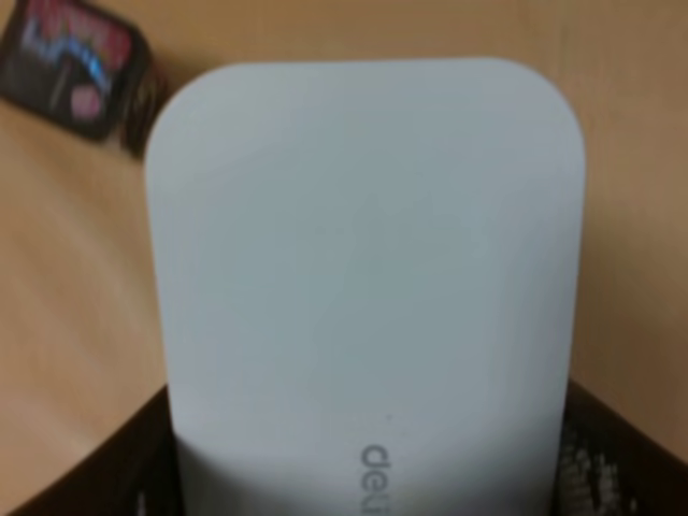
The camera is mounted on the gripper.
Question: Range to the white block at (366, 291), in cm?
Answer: 9.5

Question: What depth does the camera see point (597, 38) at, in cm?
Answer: 33.5

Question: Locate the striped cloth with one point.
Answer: No striped cloth visible.

